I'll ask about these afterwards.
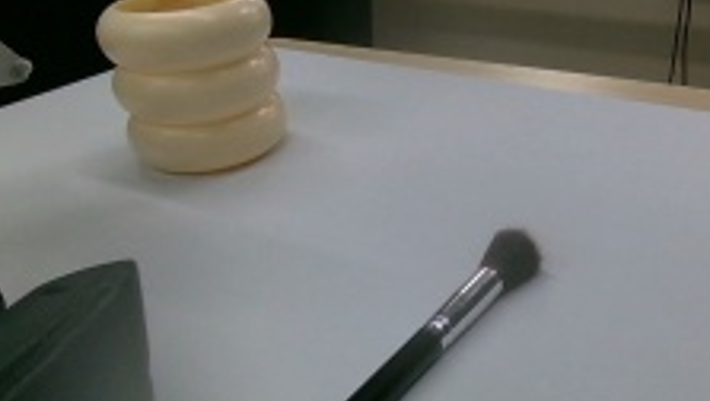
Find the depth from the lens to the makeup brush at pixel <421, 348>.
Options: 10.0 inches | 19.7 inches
10.0 inches
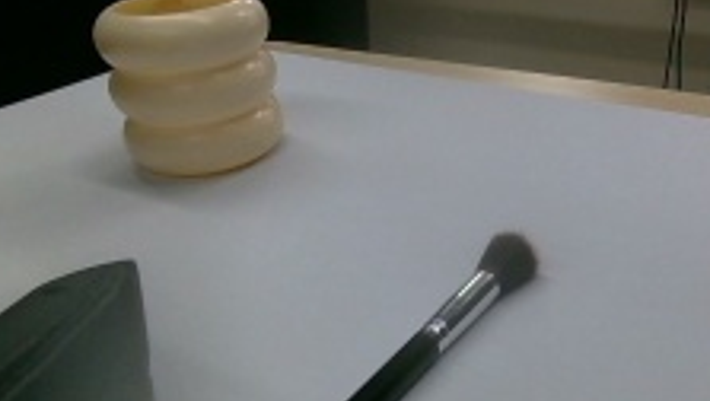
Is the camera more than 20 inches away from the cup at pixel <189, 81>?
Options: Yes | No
No
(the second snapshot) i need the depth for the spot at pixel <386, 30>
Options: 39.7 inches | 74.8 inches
74.8 inches
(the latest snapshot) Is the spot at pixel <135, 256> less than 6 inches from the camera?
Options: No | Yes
No
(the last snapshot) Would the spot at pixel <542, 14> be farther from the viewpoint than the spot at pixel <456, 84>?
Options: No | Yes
Yes
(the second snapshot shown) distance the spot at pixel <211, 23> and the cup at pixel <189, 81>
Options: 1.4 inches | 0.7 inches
1.4 inches
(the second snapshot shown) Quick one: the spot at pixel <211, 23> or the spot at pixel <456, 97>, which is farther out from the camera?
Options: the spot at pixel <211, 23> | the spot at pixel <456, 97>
the spot at pixel <456, 97>
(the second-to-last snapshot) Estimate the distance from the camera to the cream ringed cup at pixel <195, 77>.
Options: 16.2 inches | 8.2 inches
16.2 inches
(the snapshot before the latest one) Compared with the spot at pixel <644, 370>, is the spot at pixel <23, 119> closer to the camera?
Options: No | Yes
No
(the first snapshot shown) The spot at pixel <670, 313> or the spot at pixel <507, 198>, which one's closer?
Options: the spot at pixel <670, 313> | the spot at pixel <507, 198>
the spot at pixel <670, 313>
